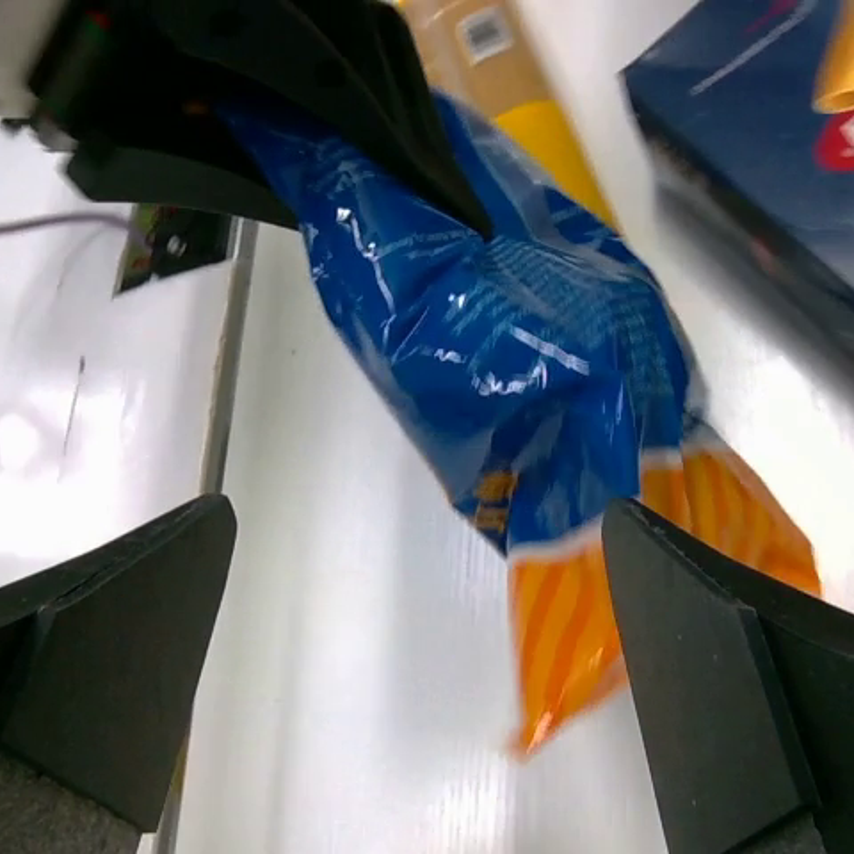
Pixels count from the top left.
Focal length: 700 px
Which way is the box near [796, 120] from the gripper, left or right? right
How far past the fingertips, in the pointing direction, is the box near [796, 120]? 0.173 m
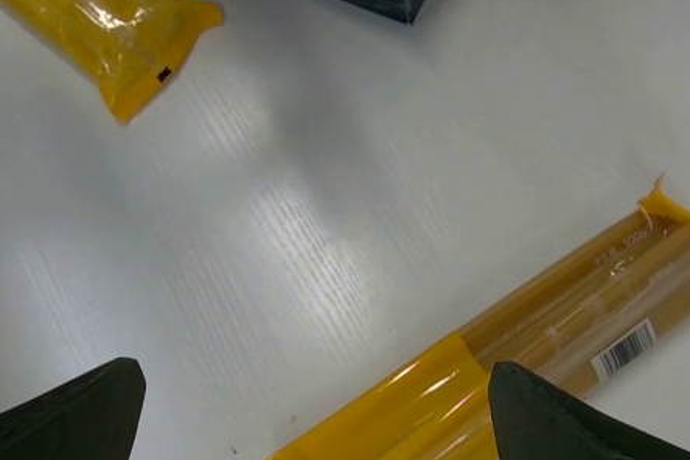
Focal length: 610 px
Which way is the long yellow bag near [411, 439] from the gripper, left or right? right
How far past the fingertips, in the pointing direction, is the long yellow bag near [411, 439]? 0.059 m
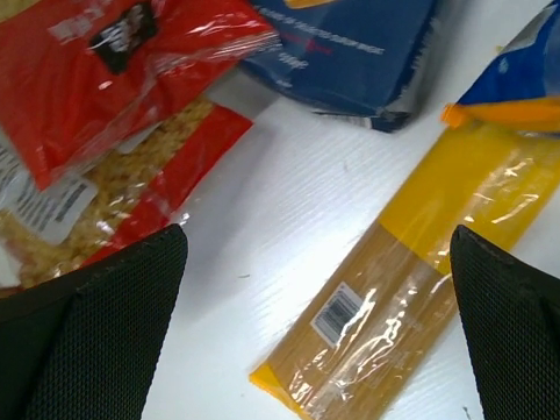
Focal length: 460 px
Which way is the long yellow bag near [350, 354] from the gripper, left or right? right
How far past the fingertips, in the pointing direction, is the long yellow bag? 0.020 m
